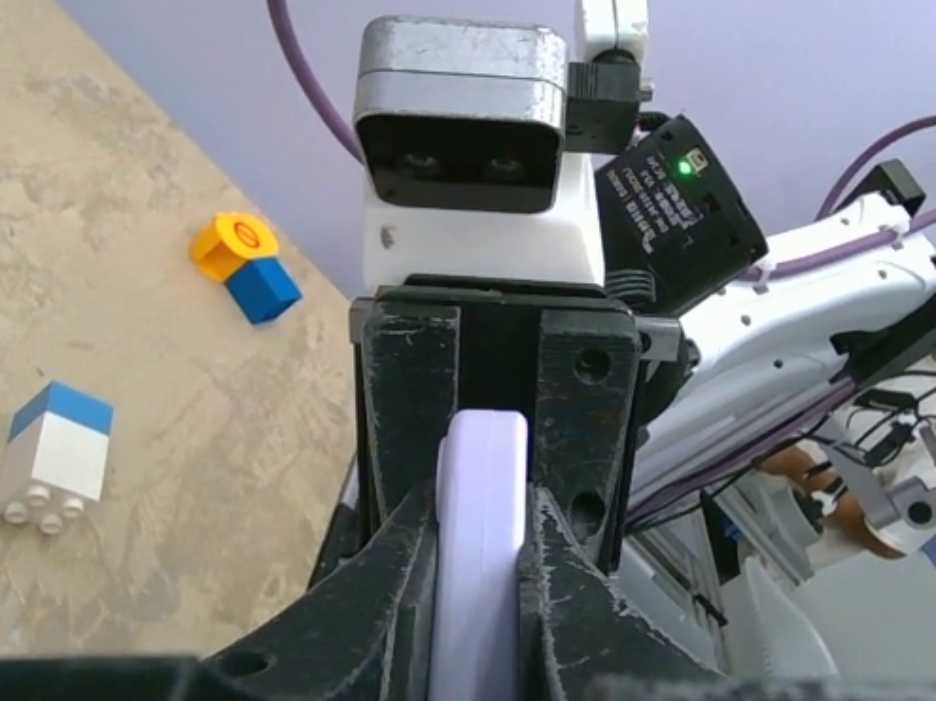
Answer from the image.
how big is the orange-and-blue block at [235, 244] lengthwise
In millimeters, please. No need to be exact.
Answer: 79
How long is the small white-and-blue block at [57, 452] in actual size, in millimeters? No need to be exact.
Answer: 65
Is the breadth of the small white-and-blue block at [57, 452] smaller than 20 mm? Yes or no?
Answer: No.
